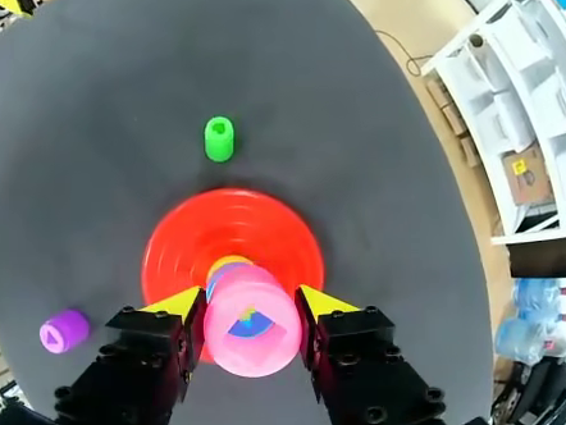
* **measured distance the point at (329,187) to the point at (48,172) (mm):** 319
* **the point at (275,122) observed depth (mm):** 280
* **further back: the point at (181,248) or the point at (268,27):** point at (268,27)
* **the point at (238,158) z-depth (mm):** 267
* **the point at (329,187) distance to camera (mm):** 286
